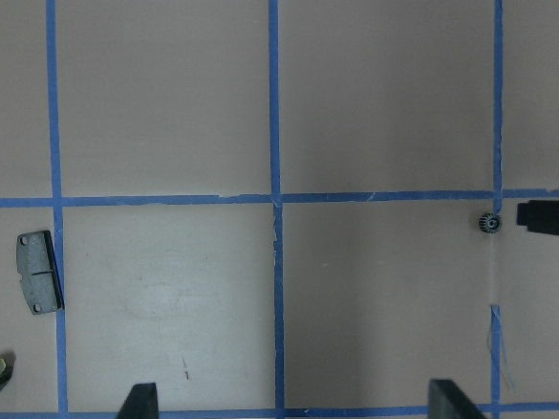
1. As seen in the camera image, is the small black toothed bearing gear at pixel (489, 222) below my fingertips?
Nope.
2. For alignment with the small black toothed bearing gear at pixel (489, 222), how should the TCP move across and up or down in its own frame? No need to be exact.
It's 24 cm right and 3 cm up.
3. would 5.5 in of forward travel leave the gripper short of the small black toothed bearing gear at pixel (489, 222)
Yep
